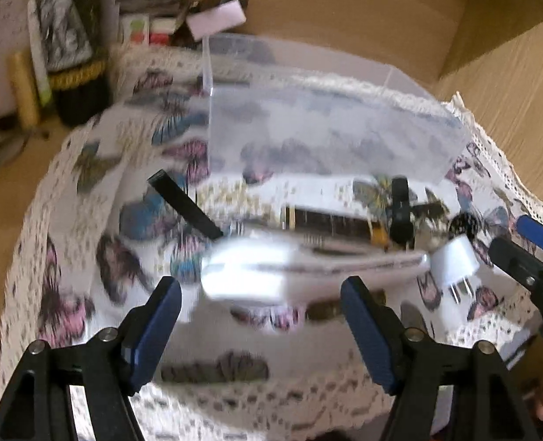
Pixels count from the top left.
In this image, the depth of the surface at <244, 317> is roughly 13.8 centimeters.
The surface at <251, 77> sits 31.8 centimeters from the camera.
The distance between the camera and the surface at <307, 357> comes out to 13.0 centimeters.
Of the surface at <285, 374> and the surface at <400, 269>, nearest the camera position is the surface at <285, 374>.
